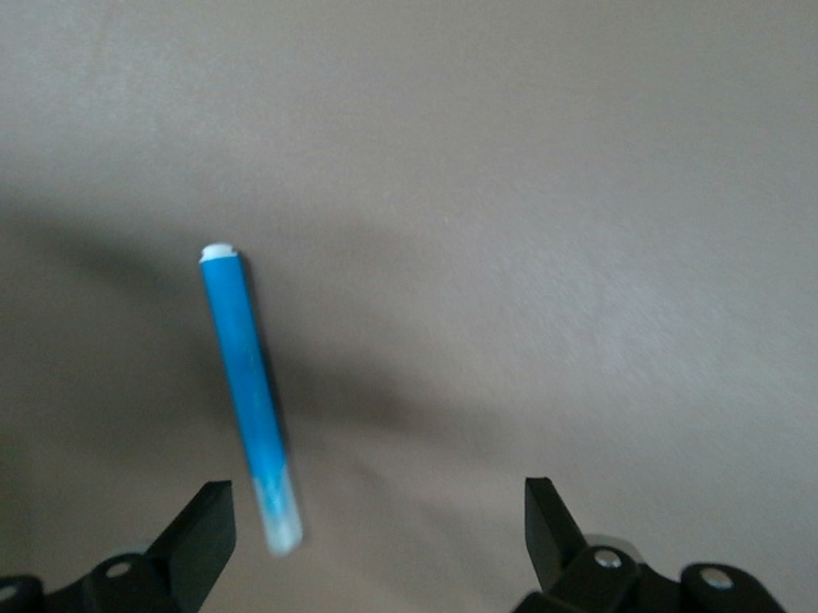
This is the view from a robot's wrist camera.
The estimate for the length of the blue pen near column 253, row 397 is 5.3 in.
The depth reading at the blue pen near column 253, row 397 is 7.9 in.
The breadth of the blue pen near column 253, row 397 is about 0.7 in.
